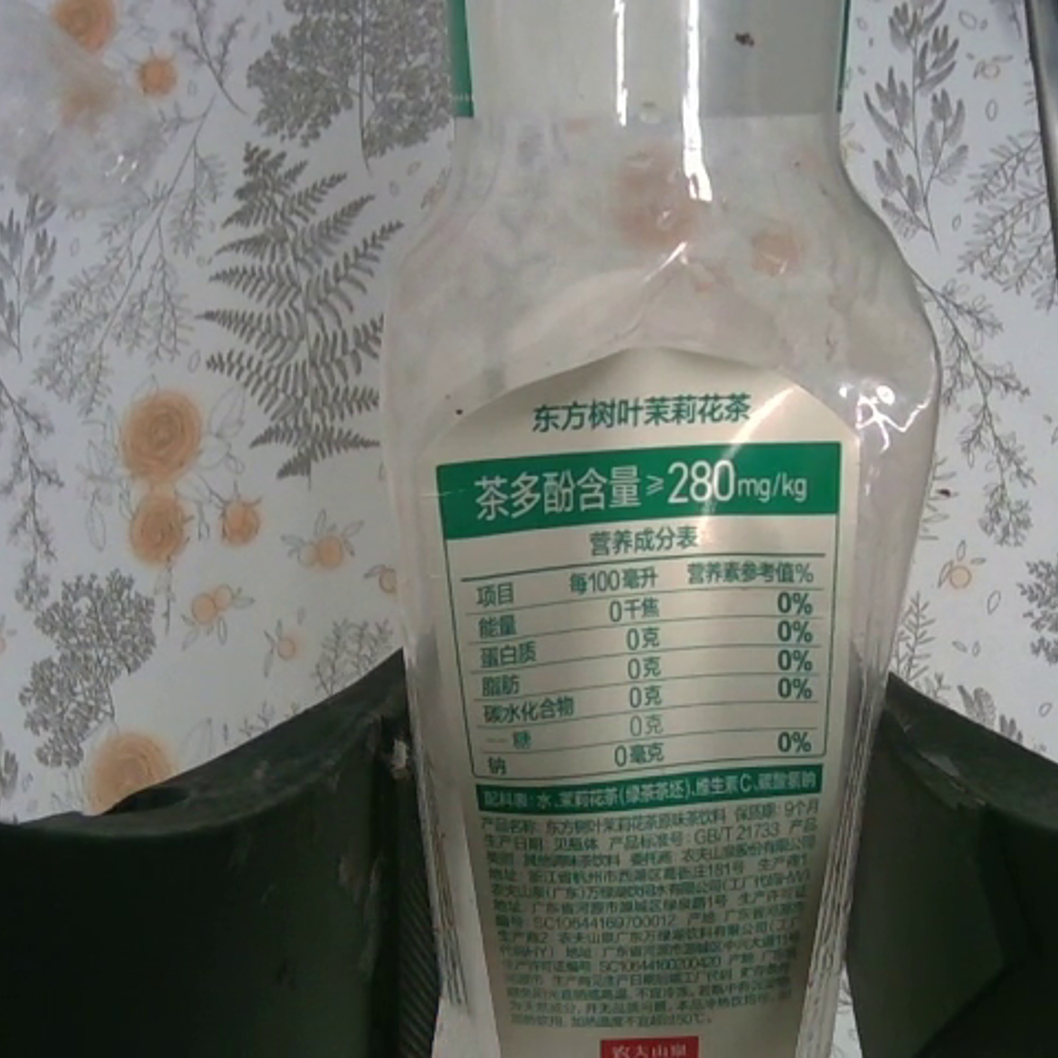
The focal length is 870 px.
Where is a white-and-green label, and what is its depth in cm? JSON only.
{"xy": [644, 512], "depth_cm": 8.4}
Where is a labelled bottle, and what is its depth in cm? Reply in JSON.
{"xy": [664, 364], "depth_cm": 8.0}
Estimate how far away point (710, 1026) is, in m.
0.104
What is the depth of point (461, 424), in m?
0.080
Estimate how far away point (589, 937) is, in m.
0.097
